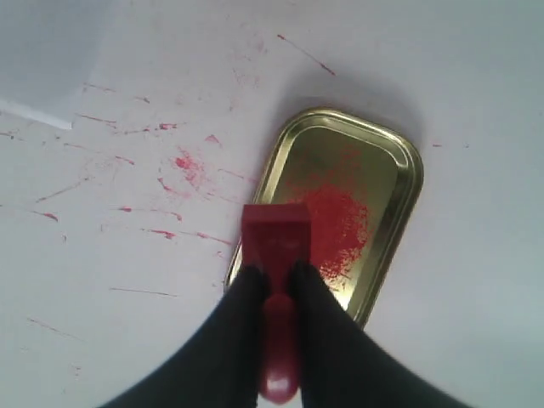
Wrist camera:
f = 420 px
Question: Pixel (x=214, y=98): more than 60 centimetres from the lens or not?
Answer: No

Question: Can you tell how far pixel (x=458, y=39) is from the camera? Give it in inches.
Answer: 8.9 inches

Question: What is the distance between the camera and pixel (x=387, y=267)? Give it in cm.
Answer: 24.3 centimetres

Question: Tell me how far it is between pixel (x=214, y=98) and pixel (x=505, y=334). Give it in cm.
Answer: 22.1 centimetres

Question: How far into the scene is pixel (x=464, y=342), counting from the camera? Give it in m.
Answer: 0.255 metres

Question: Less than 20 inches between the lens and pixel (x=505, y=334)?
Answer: Yes

